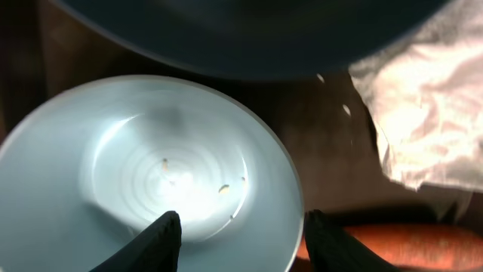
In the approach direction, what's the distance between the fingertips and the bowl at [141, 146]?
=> 1.7 inches
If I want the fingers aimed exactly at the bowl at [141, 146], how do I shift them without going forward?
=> left 2.1 inches, then up 0.4 inches
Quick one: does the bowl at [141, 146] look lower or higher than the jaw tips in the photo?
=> higher
